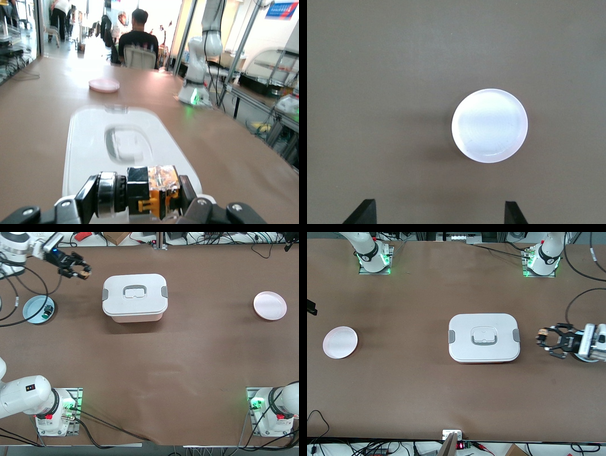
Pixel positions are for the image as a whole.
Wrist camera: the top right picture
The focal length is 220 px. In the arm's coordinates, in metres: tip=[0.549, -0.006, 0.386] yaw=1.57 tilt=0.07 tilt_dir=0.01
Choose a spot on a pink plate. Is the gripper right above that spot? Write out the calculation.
Pink plate: at (489, 126)
Going straight down, the gripper lands at: (450, 121)
Gap right in the picture: about 0.096 m
Gap up in the picture: about -0.012 m
Picture right, in the arm's axes = (cos(yaw), sin(yaw)) = (cos(1.57), sin(1.57)) = (0.001, 1.000)
Picture up, in the arm's axes = (-sin(yaw), cos(yaw)) = (-1.000, 0.001)
Move = gap right * picture right + gap up * picture up = 0.096 * (0.001, 1.000) + (-0.012) * (-1.000, 0.001) = (0.012, 0.096) m
Goal = tip + move = (0.549, -0.006) + (0.012, 0.096) = (0.561, 0.090) m
Distance to move = sqrt(0.012^2 + 0.096^2) = 0.097 m
Lined up (within 0.02 m)? 0.097 >= 0.02, so no
